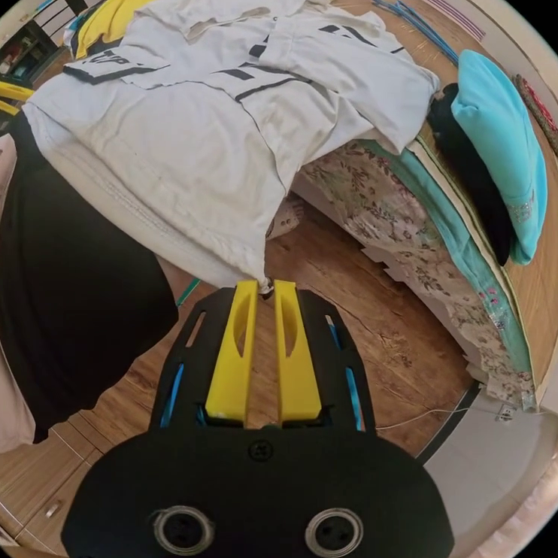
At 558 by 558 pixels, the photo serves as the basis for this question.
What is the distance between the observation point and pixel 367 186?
345mm

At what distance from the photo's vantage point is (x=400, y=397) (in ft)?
2.621

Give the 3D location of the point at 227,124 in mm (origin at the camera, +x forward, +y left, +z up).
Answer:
(143, 39, 127)

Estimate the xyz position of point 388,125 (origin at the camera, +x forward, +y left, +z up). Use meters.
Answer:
(0.200, -0.138, 0.186)

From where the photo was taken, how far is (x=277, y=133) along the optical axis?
0.183 m

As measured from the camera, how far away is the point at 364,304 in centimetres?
76.5

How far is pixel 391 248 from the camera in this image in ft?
1.430

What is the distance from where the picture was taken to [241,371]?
6.8 cm

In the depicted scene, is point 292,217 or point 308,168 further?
point 292,217

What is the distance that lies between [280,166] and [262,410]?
805 mm

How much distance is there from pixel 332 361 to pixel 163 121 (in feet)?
0.633

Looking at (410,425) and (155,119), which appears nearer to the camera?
(155,119)

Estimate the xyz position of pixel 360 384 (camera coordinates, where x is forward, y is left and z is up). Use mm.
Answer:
(66, -30, -37)

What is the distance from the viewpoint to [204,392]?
60 millimetres

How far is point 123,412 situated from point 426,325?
142.9 centimetres

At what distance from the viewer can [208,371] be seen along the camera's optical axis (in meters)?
0.066

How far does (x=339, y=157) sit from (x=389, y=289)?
1.998 ft

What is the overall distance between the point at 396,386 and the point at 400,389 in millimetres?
38

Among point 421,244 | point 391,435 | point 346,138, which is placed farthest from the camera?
point 391,435

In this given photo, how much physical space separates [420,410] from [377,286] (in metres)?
0.730

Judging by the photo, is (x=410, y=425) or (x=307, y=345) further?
(x=410, y=425)

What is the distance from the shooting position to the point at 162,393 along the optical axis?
2.23 inches

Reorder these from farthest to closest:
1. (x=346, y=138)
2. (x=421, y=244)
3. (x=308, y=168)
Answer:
(x=308, y=168) → (x=421, y=244) → (x=346, y=138)
